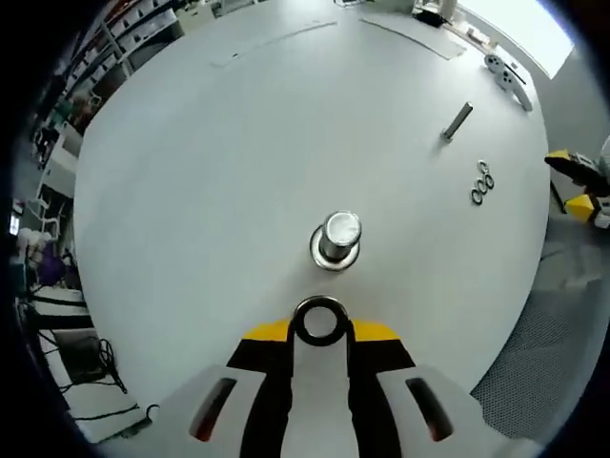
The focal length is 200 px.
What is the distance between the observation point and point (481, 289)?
148 millimetres

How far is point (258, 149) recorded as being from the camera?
0.185 metres

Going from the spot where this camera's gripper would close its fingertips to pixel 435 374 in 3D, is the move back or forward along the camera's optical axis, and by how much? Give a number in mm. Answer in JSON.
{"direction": "back", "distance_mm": 75}

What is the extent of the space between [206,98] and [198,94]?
0.028m

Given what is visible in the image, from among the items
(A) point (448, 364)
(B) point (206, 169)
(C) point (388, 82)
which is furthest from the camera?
(C) point (388, 82)

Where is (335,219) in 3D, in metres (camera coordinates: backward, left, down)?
(-0.097, -0.009, -0.006)

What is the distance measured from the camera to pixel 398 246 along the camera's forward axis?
0.161 m

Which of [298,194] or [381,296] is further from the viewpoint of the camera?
[298,194]

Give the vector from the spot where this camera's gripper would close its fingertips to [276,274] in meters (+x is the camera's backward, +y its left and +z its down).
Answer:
(-0.034, 0.030, -0.016)

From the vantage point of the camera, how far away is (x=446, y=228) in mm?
163

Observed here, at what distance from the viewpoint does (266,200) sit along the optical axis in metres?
0.172

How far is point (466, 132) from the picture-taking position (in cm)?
19.2

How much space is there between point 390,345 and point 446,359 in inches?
5.25

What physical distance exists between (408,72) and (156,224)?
0.405 meters

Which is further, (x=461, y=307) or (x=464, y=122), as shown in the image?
(x=464, y=122)

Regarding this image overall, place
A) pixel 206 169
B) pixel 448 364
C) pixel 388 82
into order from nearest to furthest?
pixel 448 364 < pixel 206 169 < pixel 388 82

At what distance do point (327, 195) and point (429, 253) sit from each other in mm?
105

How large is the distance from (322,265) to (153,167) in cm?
24.6

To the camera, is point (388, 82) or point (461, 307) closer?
point (461, 307)

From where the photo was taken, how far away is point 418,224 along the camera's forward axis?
0.541ft

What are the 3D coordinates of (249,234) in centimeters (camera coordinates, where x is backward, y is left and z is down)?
(-16.6, 5.9, 0.2)

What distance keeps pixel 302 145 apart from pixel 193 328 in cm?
20.5

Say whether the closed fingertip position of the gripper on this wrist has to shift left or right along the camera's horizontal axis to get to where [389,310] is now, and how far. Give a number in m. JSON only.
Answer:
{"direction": "right", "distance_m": 0.061}

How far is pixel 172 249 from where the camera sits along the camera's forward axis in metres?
0.164

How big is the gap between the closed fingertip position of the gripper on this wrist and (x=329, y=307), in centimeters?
1.3

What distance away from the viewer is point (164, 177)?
183mm

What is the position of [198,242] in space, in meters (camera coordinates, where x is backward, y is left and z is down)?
(-0.165, 0.111, 0.010)
